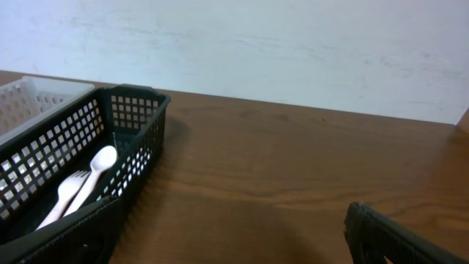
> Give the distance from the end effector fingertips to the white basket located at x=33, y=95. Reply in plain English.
The white basket located at x=33, y=95 is 438 mm away.
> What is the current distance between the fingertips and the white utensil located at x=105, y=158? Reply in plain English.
I'd put it at 326 mm.
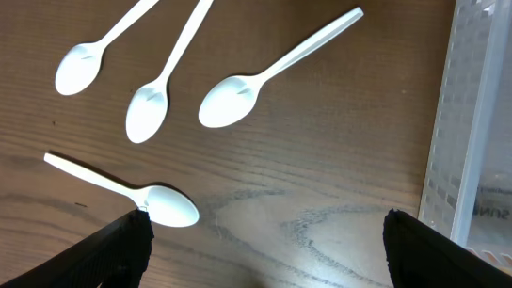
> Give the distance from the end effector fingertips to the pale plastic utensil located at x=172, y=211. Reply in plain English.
The pale plastic utensil located at x=172, y=211 is 221 mm away.
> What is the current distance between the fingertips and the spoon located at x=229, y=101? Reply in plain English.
I'd put it at 188 mm.
